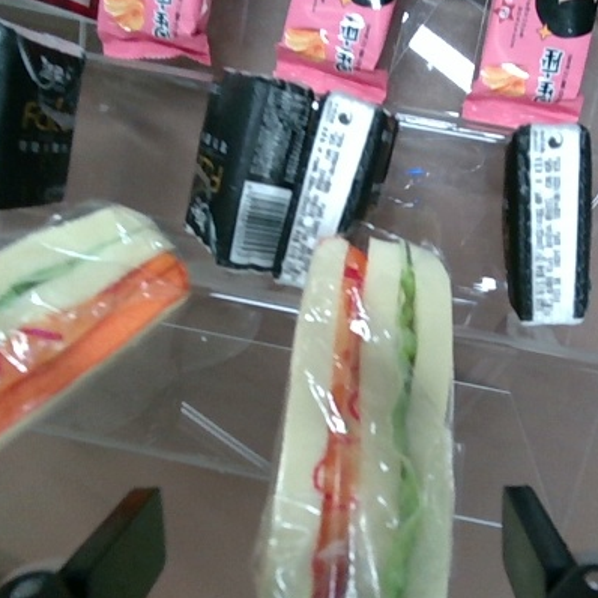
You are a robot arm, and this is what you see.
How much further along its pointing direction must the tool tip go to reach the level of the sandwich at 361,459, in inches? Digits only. 0.4
